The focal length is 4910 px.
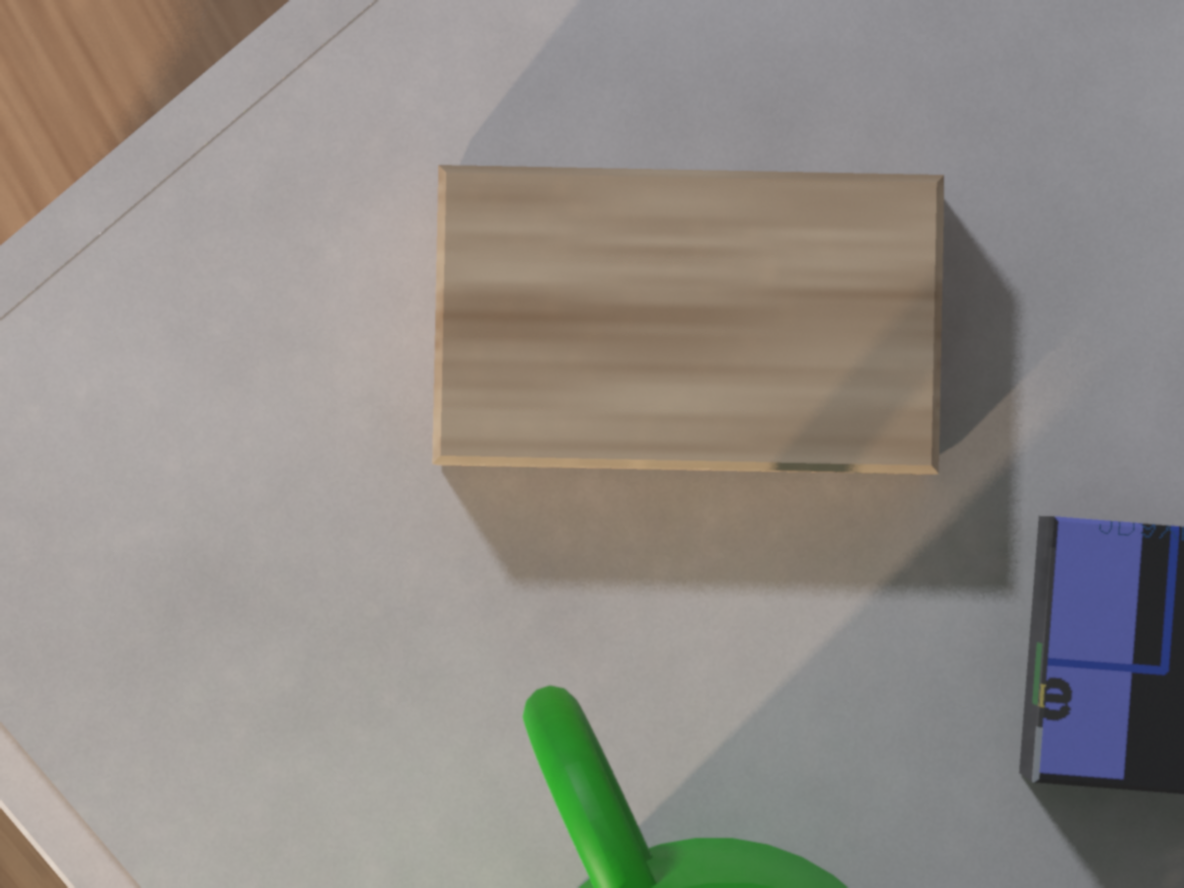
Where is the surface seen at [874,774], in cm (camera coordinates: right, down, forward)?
(5.2, 6.1, 91.0)

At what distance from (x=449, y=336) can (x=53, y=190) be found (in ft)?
1.646

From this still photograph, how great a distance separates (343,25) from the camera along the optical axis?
911 millimetres

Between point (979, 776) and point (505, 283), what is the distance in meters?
0.129

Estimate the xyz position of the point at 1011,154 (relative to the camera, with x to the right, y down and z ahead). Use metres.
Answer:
(0.078, -0.054, 0.911)

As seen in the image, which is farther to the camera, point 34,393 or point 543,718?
point 34,393

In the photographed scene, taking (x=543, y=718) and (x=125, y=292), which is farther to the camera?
(x=125, y=292)

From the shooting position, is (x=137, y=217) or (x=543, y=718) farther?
(x=137, y=217)

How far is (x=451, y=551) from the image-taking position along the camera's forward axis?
91.1 cm

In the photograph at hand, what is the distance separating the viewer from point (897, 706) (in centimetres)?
91.0

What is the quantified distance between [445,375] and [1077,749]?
0.431ft

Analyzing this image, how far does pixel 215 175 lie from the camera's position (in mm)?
911

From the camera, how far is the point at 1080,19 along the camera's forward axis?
2.991 ft

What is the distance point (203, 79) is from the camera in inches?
35.87

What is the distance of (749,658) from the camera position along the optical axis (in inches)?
35.84

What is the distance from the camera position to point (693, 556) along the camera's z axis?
0.910 meters

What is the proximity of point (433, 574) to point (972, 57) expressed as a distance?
0.138 metres

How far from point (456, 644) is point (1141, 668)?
0.418ft

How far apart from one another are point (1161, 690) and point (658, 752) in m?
0.096

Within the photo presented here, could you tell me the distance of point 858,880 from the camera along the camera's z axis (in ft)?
2.985

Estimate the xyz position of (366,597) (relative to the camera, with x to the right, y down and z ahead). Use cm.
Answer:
(-4.2, 2.8, 91.0)
